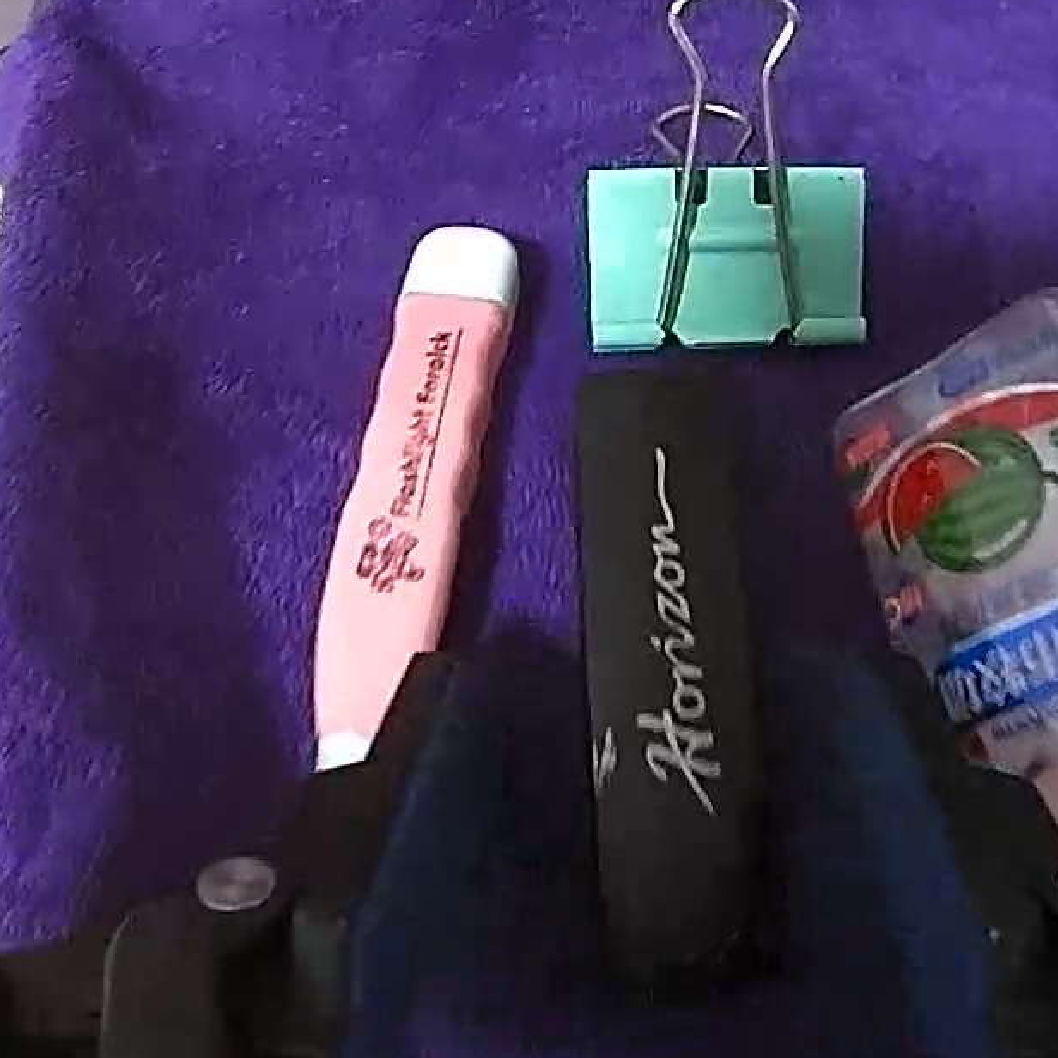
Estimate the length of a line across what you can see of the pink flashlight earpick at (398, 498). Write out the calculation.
Actual size ≈ 1.6 cm
Endpoints: (352, 487), (466, 514)
Size in pixels = √((466 - 352)² + (514 - 487)²) = 117 px
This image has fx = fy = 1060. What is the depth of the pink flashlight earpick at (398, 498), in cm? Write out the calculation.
Depth = focal length · actual size / size in pixels = 1060 · 1.6 / 117 = 14.5 cm
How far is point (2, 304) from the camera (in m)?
0.125
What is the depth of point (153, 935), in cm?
6.7
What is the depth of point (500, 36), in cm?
17.9
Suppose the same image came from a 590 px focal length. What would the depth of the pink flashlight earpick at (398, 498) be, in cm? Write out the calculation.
Depth = focal length · actual size / size in pixels = 590 · 1.6 / 117 = 8.1 cm
